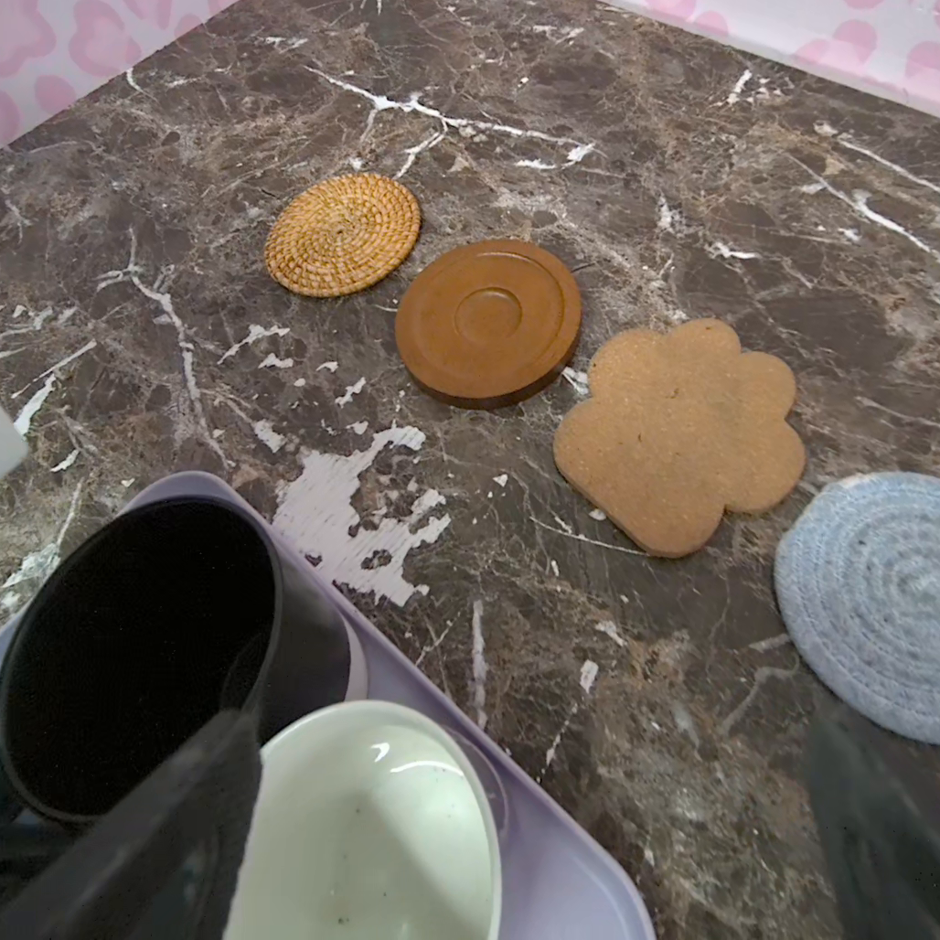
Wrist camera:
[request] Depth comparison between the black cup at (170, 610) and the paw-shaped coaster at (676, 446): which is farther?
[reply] the paw-shaped coaster
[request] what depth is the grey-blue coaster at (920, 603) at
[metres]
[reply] 0.256 m
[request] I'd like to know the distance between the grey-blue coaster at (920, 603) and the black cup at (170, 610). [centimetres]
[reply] 30.0 cm
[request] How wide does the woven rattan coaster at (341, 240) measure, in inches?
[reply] 4.1 in
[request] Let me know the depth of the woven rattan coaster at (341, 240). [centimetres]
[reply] 41.3 cm
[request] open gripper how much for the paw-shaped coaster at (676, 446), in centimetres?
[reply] 11.4 cm
